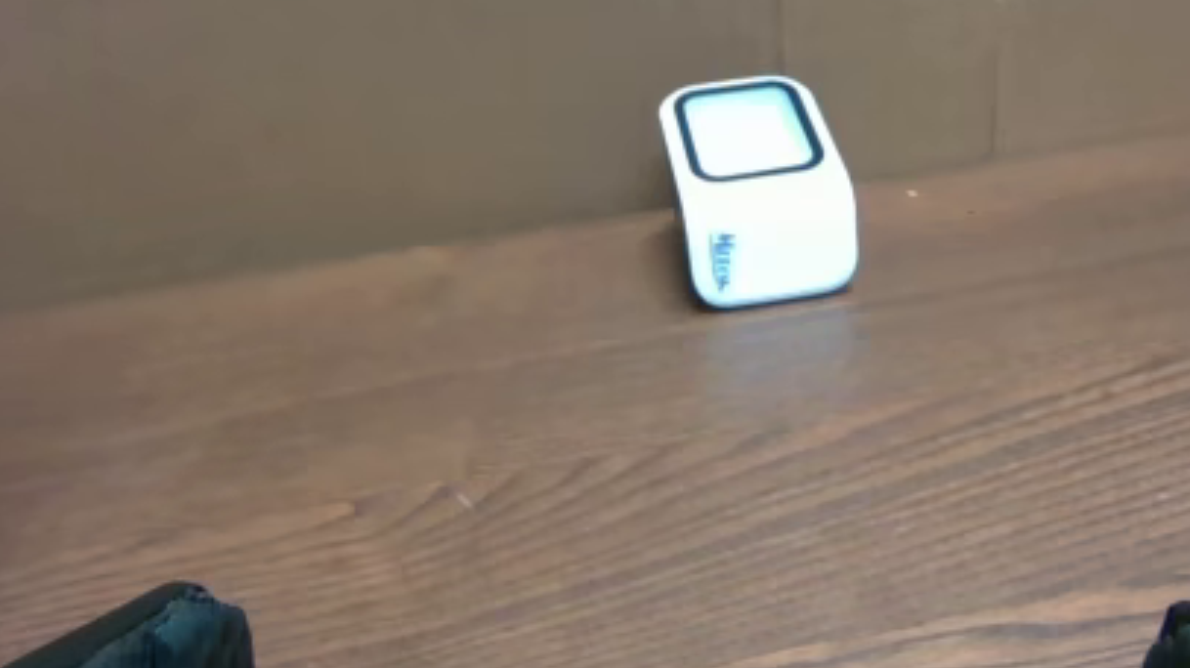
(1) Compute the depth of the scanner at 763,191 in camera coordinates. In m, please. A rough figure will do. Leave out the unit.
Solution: 0.49
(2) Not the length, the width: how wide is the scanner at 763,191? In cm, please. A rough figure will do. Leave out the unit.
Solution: 9
